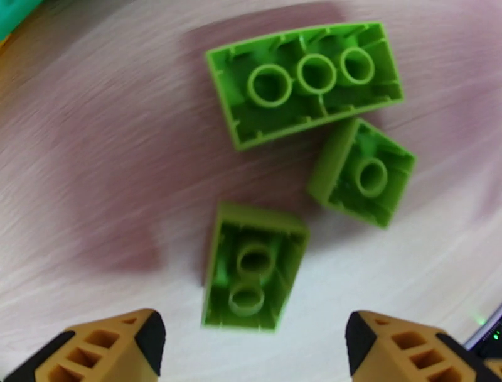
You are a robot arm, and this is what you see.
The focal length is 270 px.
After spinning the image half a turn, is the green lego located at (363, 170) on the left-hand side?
Yes

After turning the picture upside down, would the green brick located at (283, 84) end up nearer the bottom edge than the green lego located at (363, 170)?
Yes

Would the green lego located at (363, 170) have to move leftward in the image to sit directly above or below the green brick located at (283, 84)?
Yes

